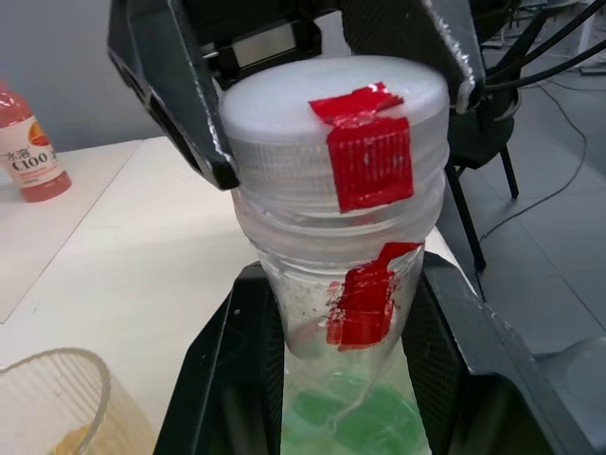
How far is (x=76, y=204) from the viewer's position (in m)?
0.493

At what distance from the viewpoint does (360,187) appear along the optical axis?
5.3cm

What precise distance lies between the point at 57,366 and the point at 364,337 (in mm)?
165

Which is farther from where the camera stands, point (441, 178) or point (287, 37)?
point (287, 37)

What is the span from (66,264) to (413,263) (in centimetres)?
41.7

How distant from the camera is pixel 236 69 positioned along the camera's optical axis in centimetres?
11.5

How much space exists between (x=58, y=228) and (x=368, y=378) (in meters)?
0.479

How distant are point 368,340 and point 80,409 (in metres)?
0.174

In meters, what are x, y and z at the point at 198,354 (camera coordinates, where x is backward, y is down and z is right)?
(-0.062, 0.021, -0.017)

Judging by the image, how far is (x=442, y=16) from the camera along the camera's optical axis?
0.198 feet

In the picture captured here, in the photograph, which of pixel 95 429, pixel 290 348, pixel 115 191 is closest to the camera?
pixel 290 348

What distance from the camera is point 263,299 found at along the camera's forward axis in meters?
0.068

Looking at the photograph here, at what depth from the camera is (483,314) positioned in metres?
0.063

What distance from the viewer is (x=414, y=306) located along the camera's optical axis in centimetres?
7.4

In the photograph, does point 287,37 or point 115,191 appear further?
point 115,191

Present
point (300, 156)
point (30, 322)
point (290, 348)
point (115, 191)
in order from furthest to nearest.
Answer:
1. point (115, 191)
2. point (30, 322)
3. point (290, 348)
4. point (300, 156)

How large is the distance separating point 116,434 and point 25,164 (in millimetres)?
479

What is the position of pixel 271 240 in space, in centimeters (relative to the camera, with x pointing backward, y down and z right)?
(-6.0, 0.2, -0.5)

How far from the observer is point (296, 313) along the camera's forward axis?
0.228 ft

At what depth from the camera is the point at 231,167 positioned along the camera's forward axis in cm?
5.6

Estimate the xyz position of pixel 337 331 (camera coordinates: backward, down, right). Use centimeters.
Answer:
(-6.9, 1.9, 0.6)

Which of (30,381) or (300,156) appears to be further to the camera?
(30,381)

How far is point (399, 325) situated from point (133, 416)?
0.149 m
